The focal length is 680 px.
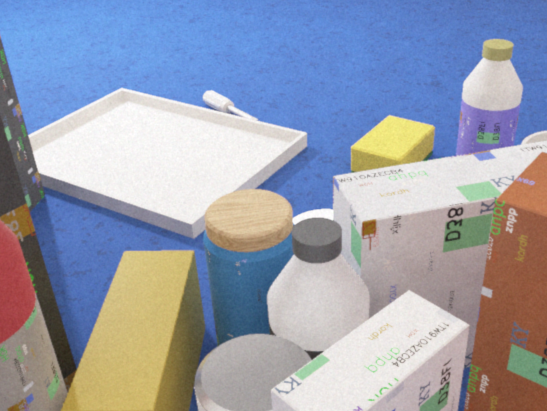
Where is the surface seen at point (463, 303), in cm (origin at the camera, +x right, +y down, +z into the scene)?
(13.7, 7.1, 48.4)

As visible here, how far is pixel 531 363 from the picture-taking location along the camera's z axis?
36.2cm

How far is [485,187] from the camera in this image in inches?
17.71

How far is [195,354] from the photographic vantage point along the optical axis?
1.747 ft

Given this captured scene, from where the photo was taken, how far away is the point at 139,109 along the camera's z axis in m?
0.958

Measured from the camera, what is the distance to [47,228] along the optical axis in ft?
2.369

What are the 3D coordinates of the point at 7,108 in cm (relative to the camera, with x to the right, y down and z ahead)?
(-26.7, -9.7, 69.8)

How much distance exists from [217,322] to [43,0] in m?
1.158

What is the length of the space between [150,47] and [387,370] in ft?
3.217

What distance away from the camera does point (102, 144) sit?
0.873 meters

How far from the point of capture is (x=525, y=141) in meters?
0.597

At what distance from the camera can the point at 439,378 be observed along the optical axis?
32.3 centimetres

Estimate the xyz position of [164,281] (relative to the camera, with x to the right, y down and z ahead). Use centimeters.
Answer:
(-8.0, 5.6, 50.4)

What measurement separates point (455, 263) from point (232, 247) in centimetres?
15.3

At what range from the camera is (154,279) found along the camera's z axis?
50.7cm

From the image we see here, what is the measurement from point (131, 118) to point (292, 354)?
625 mm

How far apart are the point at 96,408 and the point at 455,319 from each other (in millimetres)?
219
